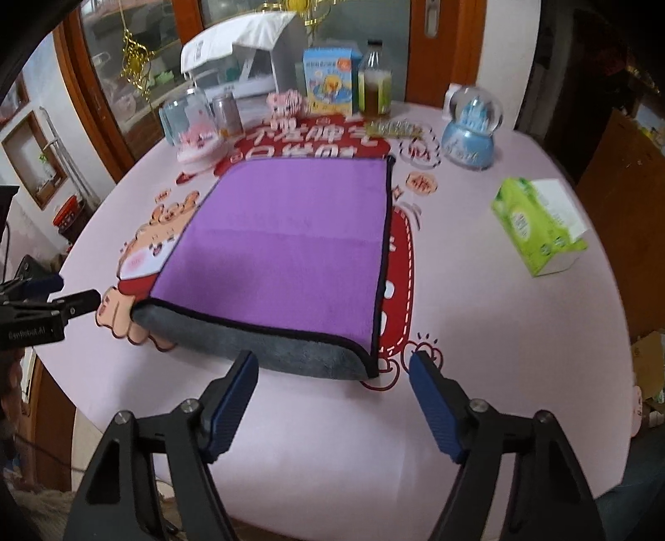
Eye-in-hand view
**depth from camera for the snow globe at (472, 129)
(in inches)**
12.9

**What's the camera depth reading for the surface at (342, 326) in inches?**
9.7

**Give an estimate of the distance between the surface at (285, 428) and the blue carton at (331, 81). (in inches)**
25.4

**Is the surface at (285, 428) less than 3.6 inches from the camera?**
No.

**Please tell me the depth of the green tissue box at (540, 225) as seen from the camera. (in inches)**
9.1

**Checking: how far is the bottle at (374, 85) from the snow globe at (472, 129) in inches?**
8.9

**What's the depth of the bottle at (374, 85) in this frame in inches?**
15.9

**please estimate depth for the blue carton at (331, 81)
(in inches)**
17.5

